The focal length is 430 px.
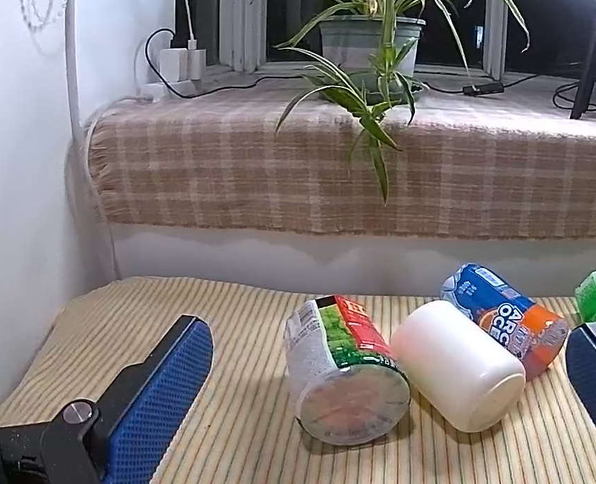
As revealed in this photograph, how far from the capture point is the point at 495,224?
1.448 feet

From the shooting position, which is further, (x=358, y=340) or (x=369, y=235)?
(x=369, y=235)

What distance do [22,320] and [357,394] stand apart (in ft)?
1.257

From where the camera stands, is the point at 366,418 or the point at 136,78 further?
the point at 136,78

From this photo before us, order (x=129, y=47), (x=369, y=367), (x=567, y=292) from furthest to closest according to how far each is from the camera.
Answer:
(x=129, y=47), (x=567, y=292), (x=369, y=367)

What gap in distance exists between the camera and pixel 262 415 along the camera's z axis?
32.5cm

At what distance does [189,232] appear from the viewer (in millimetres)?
521

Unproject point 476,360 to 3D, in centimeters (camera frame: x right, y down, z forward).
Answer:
(12.0, 8.5, 27.2)

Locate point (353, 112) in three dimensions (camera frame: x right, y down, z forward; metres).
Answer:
(0.048, -0.115, 0.369)

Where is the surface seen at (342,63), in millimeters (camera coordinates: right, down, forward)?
(50, -226, 511)

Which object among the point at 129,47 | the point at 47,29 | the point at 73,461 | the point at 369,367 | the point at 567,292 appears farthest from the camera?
the point at 129,47

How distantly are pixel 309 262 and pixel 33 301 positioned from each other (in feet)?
1.117

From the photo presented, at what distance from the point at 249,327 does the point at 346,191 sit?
0.176m

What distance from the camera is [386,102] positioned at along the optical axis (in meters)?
0.354

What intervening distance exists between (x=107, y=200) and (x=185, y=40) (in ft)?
1.290

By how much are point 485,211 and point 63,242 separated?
1.677 feet

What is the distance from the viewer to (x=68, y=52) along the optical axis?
0.446 m

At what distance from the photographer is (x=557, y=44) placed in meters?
0.958

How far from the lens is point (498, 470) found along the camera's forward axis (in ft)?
0.826

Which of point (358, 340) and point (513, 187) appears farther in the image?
point (513, 187)

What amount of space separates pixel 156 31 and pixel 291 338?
0.531 metres

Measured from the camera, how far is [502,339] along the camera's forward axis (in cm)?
32.9

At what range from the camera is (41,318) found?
0.447 metres
